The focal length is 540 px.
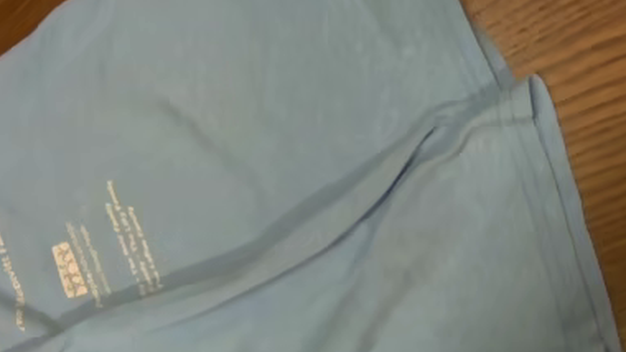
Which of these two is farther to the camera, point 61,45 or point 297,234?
point 61,45

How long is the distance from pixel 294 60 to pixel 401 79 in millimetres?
66

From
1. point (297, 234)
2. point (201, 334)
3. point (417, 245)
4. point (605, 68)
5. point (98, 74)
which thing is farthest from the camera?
point (98, 74)

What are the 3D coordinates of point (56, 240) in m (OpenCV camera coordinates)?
(-0.189, 0.048, 0.394)

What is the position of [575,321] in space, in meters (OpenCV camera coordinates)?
(0.135, 0.075, 0.267)

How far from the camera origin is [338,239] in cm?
31.4

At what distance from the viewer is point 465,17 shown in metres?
0.282

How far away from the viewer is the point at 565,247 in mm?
269

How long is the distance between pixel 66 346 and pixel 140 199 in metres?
0.132

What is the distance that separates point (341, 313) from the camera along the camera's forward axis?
313mm

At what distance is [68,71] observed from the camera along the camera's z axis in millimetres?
386

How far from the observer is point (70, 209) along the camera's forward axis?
15.30 inches

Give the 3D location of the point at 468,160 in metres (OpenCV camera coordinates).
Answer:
(0.084, -0.008, 0.286)

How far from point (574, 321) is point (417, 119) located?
13.4cm

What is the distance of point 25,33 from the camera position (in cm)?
40.1

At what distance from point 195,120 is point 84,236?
123mm

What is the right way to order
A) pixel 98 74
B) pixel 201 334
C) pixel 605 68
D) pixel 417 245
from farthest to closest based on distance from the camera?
1. pixel 98 74
2. pixel 201 334
3. pixel 417 245
4. pixel 605 68

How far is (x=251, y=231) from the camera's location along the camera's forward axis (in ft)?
1.100

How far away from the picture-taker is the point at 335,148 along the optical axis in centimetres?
31.5

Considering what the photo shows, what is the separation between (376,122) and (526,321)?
0.444 feet

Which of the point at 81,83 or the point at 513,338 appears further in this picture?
the point at 81,83

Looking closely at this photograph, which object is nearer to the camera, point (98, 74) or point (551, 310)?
point (551, 310)

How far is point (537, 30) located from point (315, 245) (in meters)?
0.168
